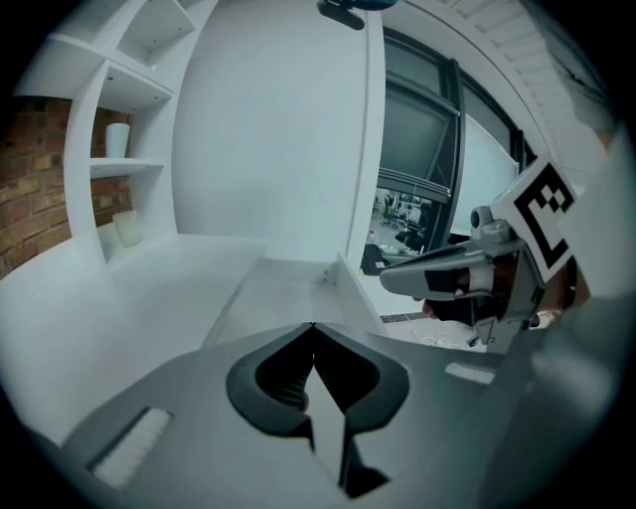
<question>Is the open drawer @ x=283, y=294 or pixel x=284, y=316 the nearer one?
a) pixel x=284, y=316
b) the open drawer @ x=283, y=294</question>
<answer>a)</answer>
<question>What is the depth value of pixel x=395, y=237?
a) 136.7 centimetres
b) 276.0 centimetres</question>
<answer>a)</answer>
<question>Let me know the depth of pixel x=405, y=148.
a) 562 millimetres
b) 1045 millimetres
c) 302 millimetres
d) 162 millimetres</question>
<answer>b)</answer>
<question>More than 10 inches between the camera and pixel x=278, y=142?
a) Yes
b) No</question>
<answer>a)</answer>
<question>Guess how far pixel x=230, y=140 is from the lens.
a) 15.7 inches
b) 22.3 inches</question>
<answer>b)</answer>
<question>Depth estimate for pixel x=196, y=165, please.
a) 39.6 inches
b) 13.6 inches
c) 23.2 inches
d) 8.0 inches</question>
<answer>c)</answer>
